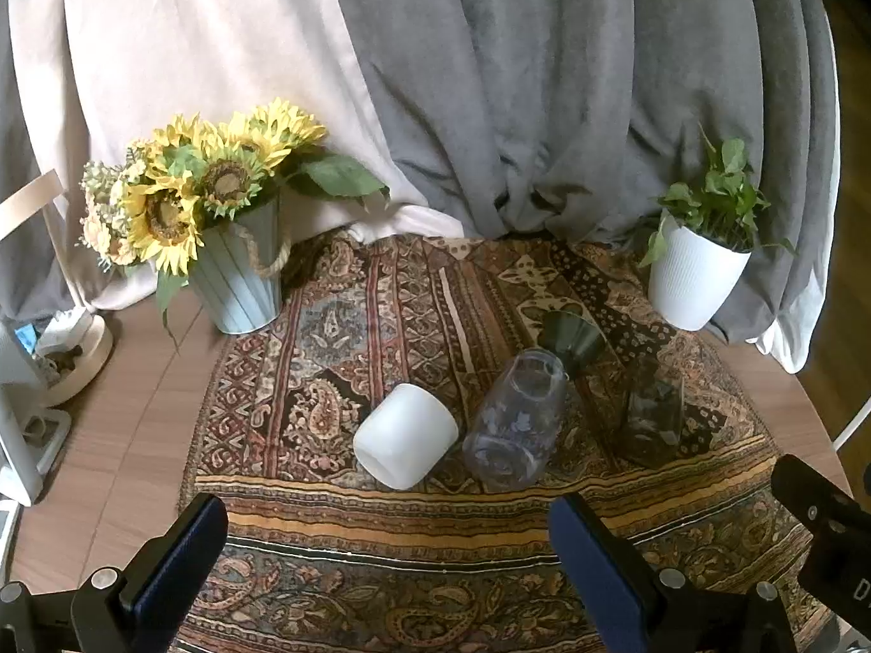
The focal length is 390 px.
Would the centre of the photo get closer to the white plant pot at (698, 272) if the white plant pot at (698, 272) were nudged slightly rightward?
no
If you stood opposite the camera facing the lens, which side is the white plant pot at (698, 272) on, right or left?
left
